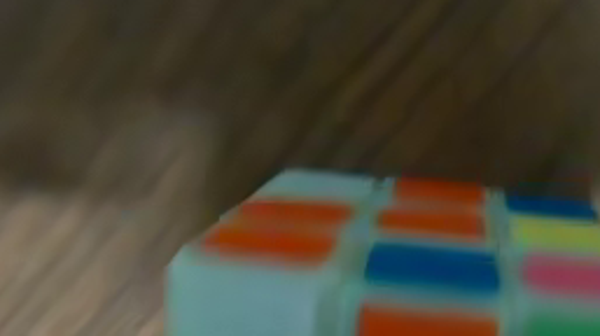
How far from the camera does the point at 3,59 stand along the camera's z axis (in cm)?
14.4

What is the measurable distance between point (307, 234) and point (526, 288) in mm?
28

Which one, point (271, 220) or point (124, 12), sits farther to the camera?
point (124, 12)

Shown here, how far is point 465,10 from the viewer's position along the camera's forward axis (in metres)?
0.126

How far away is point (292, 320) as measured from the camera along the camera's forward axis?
3.17 inches

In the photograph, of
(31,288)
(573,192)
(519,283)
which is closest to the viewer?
(519,283)

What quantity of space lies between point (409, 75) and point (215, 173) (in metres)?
0.039

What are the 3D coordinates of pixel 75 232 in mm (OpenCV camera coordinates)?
(-40, 12, 147)

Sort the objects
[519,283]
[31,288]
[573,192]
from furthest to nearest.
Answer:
[31,288] > [573,192] > [519,283]

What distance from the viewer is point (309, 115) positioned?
13.5 centimetres

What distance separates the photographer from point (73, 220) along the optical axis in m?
0.147

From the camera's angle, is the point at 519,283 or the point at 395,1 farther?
the point at 395,1

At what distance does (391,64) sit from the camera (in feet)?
0.427

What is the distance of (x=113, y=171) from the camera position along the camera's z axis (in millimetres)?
144

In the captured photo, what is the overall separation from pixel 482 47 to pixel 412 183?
2.6 centimetres

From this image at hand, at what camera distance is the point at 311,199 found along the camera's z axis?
0.114 metres

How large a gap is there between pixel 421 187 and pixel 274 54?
0.111 feet

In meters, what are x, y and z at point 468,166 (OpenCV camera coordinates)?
(0.029, 0.000, 0.130)

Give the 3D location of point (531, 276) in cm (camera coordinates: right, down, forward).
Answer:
(2.6, 1.2, 8.2)

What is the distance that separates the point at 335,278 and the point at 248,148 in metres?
0.061

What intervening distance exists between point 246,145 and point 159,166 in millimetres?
16

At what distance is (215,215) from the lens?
14.1 centimetres

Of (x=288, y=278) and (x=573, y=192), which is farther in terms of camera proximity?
(x=573, y=192)
